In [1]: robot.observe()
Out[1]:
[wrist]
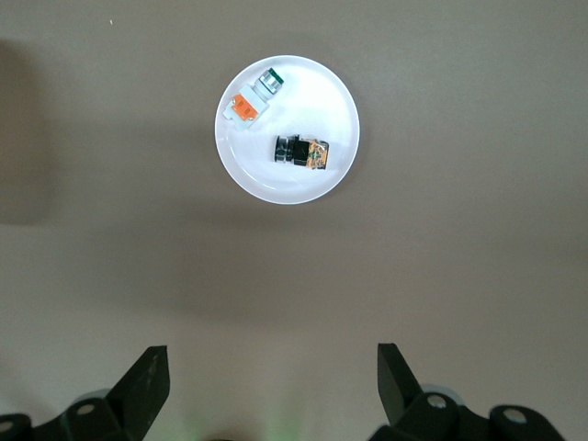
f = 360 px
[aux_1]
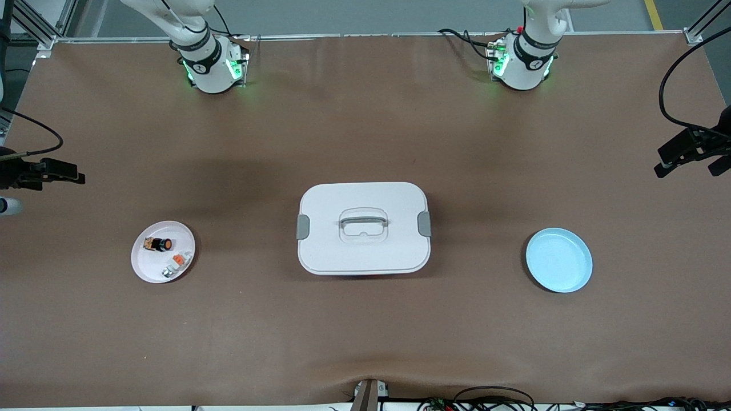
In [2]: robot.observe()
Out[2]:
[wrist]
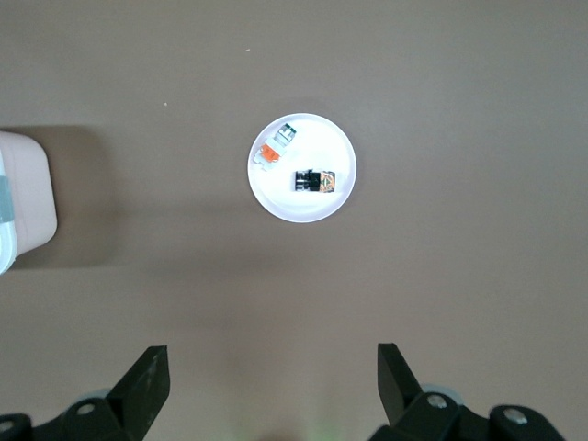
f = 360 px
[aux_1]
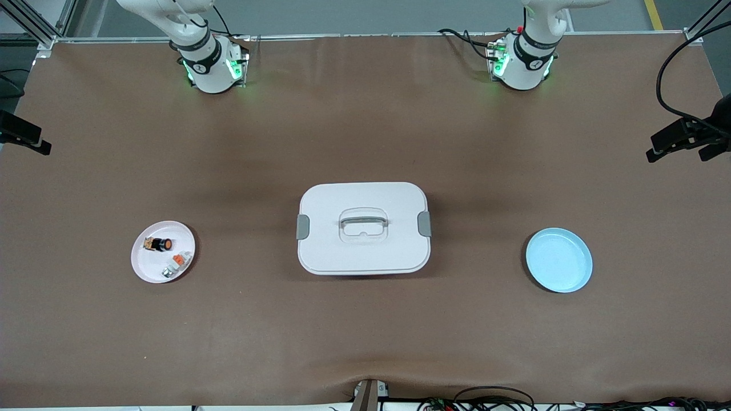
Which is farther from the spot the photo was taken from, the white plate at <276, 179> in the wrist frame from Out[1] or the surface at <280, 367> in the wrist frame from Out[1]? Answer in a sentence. My answer is the surface at <280, 367> in the wrist frame from Out[1].
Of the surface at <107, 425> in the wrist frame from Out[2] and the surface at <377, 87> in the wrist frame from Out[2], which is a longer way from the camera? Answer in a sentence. The more distant is the surface at <377, 87> in the wrist frame from Out[2].
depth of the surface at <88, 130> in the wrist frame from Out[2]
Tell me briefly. Looks like 619mm.
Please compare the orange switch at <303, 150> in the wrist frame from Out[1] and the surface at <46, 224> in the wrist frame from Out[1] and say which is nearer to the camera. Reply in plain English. The orange switch at <303, 150> in the wrist frame from Out[1], by the look of it.
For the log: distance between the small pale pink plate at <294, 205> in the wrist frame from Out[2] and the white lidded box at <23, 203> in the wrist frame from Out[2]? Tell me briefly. About 426mm.
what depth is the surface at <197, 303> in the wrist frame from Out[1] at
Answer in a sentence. The surface at <197, 303> in the wrist frame from Out[1] sits about 554mm away.
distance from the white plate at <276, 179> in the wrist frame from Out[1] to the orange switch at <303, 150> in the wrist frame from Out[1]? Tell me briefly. Roughly 60mm.
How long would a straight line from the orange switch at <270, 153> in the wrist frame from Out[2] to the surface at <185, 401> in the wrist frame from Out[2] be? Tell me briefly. About 519mm.
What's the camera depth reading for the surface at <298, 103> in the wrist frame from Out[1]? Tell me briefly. Roughly 450mm from the viewpoint.
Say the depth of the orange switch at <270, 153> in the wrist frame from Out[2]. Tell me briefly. Roughly 590mm from the viewpoint.
